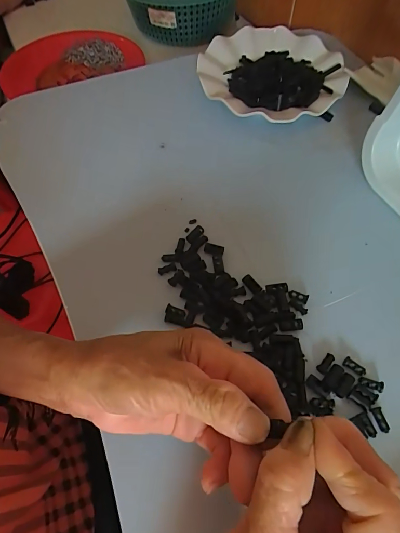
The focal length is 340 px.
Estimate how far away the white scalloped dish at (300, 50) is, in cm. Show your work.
Edge pixels: (197, 74), (349, 74)
Physical size: about 19.0 cm
Apparent size = 349 - 197 = 152 px
Distance from the camera = focal length * physical size / apparent size = 340 * 19.0 / 152 = 42.5 cm
